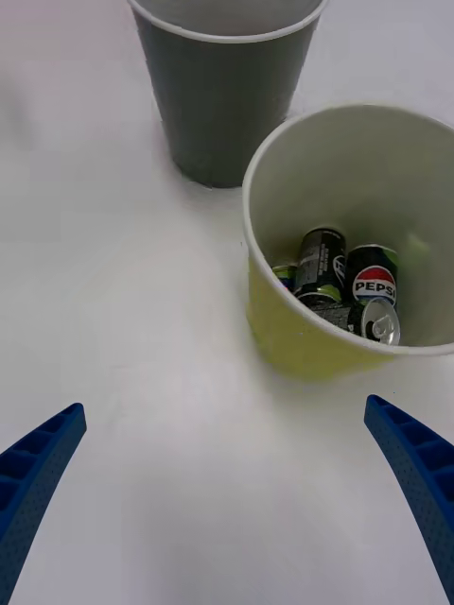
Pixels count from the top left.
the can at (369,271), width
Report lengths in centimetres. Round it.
Approximately 5 centimetres.
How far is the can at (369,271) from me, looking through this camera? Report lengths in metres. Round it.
Close to 0.37 metres.
